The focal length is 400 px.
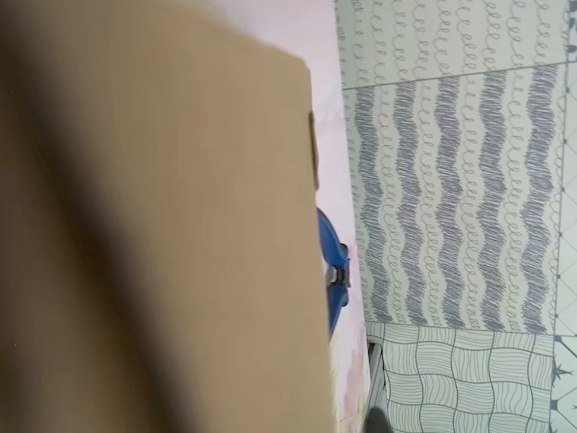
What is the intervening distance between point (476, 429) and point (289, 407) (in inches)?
19.67

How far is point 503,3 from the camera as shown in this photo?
17.53 inches

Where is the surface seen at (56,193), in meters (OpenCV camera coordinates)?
(-0.073, -0.007, 0.136)

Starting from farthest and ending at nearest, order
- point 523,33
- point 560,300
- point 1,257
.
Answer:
point 560,300 > point 523,33 > point 1,257

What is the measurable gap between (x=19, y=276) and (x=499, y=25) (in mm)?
522

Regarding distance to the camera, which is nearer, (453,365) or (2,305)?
(2,305)

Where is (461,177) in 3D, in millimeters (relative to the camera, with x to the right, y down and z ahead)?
(238, -50, 525)

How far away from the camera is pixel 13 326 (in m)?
0.124

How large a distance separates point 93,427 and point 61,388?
0.020 metres

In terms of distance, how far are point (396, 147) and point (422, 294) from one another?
217 millimetres

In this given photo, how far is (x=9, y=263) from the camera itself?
0.123m

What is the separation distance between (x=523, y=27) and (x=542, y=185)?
0.186 meters

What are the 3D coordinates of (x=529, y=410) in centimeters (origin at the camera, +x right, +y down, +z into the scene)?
(37.6, 28.3, 58.9)

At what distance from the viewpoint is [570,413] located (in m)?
0.565

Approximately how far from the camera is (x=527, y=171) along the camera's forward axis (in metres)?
0.489

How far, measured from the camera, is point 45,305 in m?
0.133

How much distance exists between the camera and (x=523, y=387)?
1.907ft

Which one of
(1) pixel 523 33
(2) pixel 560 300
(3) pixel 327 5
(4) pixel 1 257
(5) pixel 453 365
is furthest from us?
(5) pixel 453 365

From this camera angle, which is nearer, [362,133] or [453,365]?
[362,133]

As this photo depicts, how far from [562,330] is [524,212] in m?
0.176

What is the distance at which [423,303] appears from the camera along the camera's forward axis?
1.977 ft

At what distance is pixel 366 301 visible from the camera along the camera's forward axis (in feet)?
2.106

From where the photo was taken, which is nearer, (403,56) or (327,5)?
(327,5)
